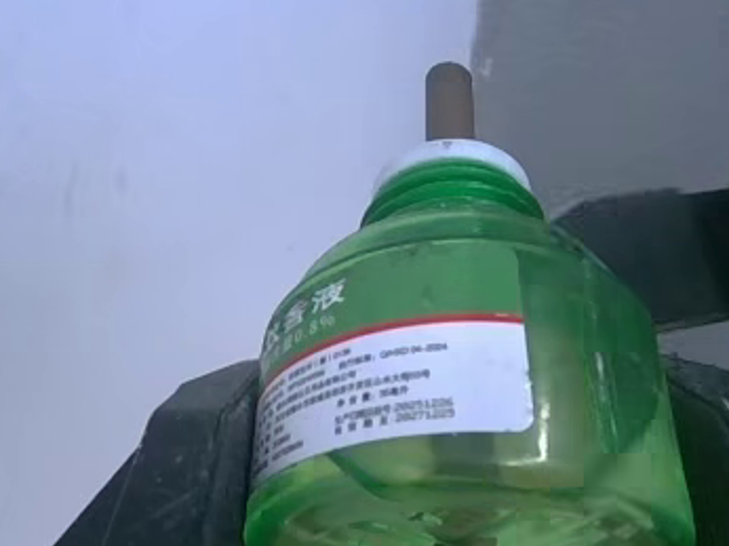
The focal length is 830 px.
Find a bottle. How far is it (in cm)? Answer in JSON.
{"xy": [468, 464], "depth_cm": 6.4}
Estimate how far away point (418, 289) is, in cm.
7.4
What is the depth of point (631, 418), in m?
0.070
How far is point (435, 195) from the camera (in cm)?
9.5
